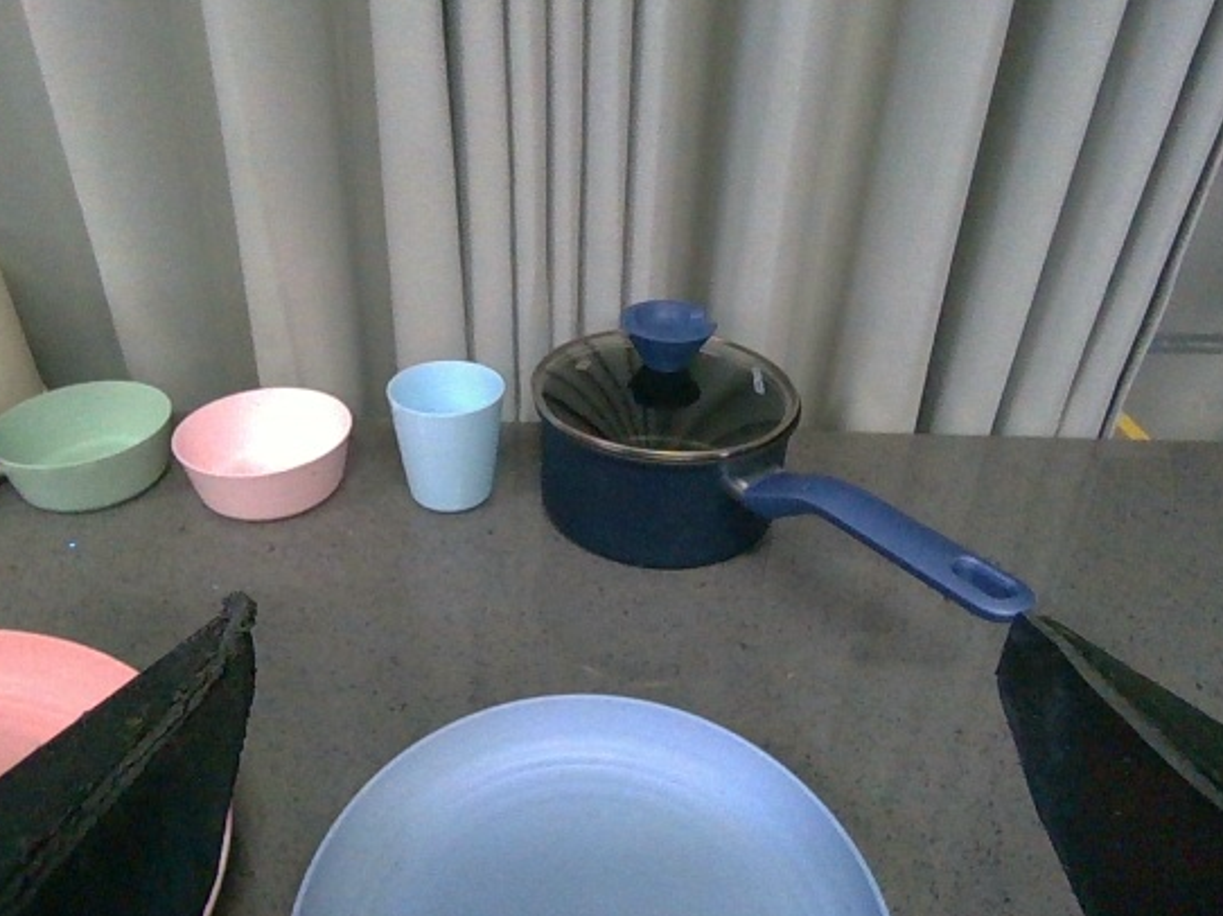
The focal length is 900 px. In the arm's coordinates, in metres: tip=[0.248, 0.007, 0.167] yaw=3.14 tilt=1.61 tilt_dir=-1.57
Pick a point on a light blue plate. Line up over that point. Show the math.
Light blue plate: at (592, 844)
Spot straight below the gripper: below the image
Offset right in the image ≈ 0.004 m
Offset up in the image ≈ 0.181 m
Image right, in the arm's axes = (cos(yaw), sin(yaw)) = (cos(3.14), sin(3.14)) = (-1.000, 0.002)
Image up, in the arm's axes = (-sin(yaw), cos(yaw)) = (-0.002, -1.000)
Move = offset right * image right + offset up * image up = 0.004 * (-1.000, 0.002) + 0.181 * (-0.002, -1.000) = (-0.004, -0.181) m
Goal = tip + move = (0.248, 0.007) + (-0.004, -0.181) = (0.244, -0.174) m
Length of the move = sqrt((-0.004)^2 + (-0.181)^2) = 0.181 m
Lined up before moving (within 0.02 m)? 0.181 >= 0.02, so no
